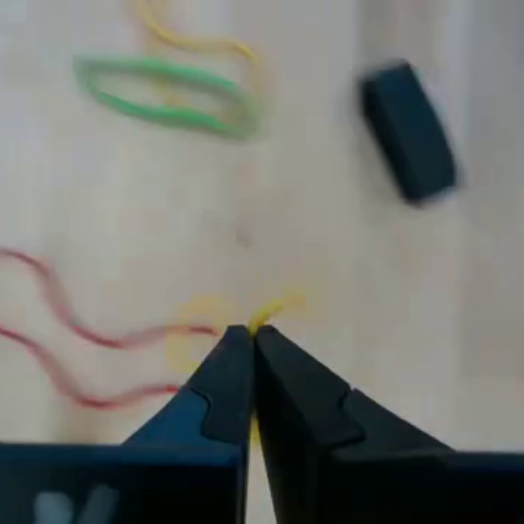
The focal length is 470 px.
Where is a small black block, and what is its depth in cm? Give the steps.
Position in the image: (401, 115)
Endpoints: (380, 71), (437, 194)
Size in the image = √((437 − 380)² + (194 − 71)²) = 136 px
Physical size ≈ 5.5 cm
Depth = focal length × physical size ÷ size in the image = 470 × 5.5 ÷ 136 = 19.0 cm
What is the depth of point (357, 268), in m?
0.21
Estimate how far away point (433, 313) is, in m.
0.21
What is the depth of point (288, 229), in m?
0.21
